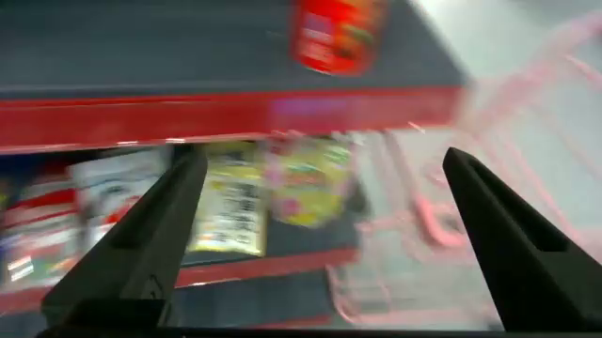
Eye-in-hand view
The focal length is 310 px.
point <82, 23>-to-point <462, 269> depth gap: 84.8 centimeters
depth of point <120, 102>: 25.0 centimeters
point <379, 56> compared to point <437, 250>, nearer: Point <379, 56>
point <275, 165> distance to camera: 55.4 centimeters
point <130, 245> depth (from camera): 7.6 centimeters
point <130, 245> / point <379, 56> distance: 29.6 centimeters
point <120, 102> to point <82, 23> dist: 13.0 centimeters
